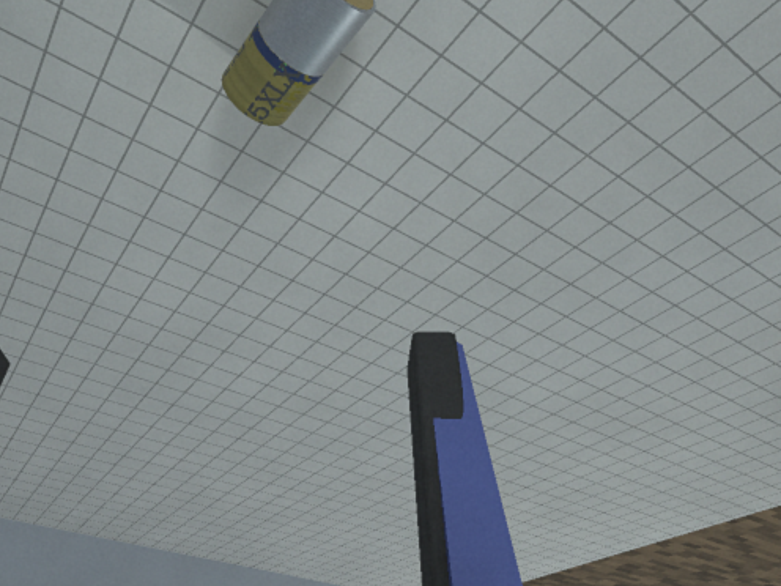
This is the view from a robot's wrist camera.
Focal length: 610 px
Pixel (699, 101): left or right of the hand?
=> Right.
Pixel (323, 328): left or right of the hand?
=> Right.
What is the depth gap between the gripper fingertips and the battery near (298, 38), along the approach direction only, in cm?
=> 11 cm.
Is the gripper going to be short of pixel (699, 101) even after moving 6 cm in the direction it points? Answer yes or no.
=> Yes.
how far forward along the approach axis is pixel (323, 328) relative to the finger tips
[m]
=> 0.14 m.
